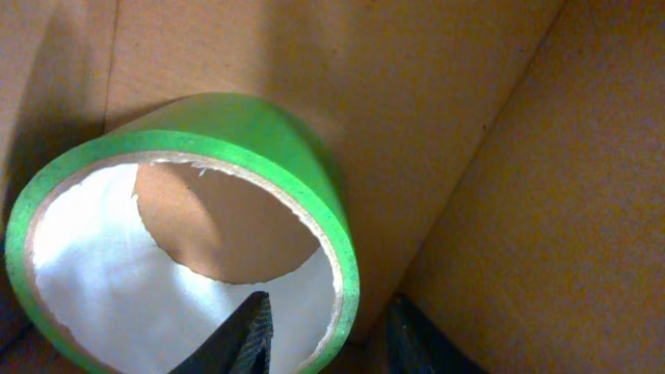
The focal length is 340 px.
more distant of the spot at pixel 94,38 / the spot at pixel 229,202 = spot at pixel 229,202
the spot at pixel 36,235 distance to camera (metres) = 0.072
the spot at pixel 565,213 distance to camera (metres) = 0.082
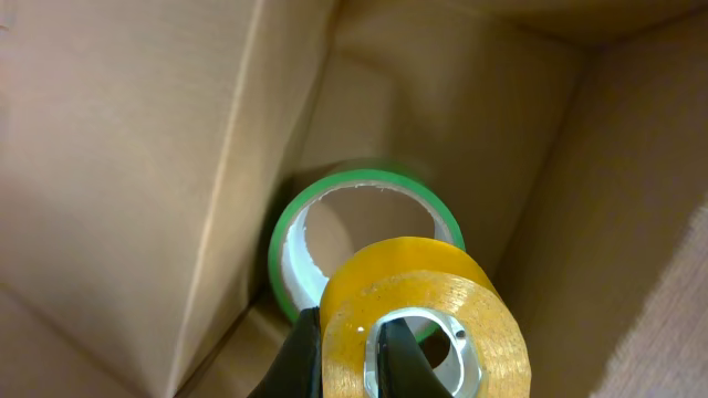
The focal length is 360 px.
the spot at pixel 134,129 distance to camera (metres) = 0.120
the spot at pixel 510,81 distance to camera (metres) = 0.185
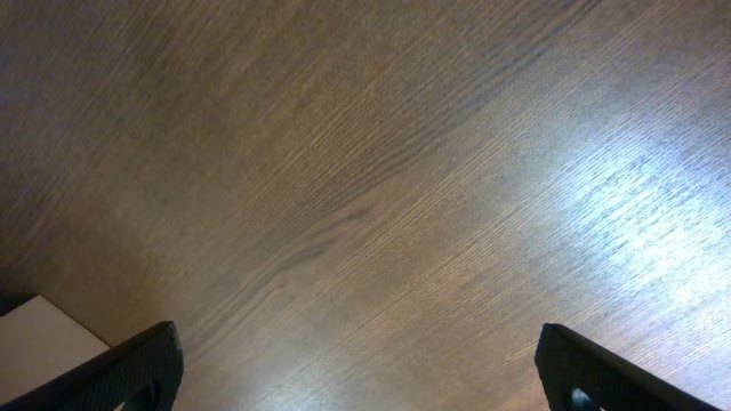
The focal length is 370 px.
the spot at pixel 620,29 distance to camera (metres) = 0.230
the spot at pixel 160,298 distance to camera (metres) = 0.323
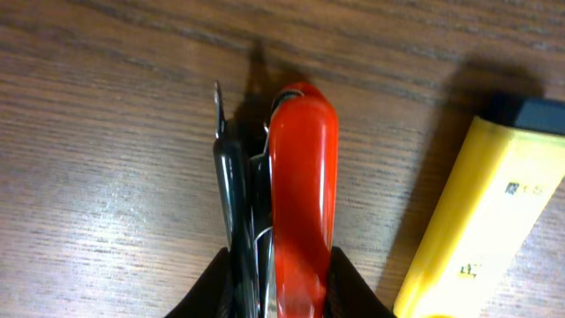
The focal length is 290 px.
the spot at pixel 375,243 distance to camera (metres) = 0.100
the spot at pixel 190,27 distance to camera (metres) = 0.074
